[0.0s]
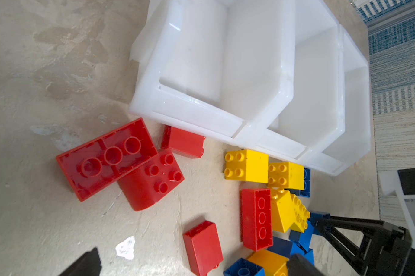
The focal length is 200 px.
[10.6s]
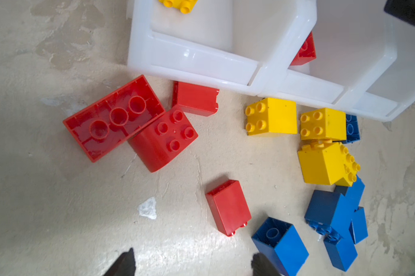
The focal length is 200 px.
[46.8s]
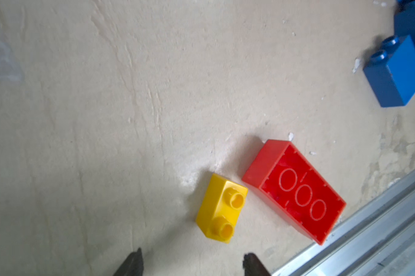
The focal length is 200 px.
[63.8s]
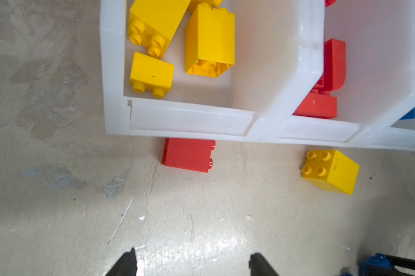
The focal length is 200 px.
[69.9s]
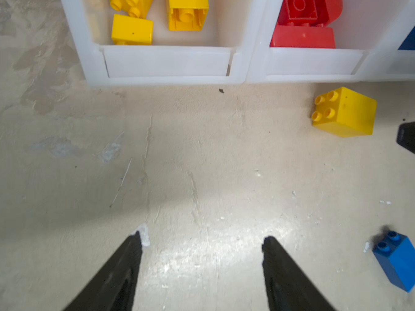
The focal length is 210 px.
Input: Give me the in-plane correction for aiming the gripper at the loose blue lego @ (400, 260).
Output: 185 millimetres right and 102 millimetres down, then it's aligned.
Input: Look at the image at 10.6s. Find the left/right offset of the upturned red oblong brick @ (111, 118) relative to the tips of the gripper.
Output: 60 millimetres left or so.
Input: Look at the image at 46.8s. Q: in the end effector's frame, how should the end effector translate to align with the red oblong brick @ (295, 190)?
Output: 59 millimetres right and 13 millimetres up in the gripper's own frame.
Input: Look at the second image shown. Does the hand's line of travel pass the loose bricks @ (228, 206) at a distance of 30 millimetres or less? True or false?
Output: False
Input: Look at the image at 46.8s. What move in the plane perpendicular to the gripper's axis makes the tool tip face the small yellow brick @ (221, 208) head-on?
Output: Jog 14 millimetres right and 12 millimetres up.
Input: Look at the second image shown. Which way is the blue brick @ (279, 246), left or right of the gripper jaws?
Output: That's right.
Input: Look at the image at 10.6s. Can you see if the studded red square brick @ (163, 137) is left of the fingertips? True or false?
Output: True
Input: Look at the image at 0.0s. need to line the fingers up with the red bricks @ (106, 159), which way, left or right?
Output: Looks like left.
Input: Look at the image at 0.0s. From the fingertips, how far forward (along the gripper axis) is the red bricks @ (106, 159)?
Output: 62 millimetres forward.
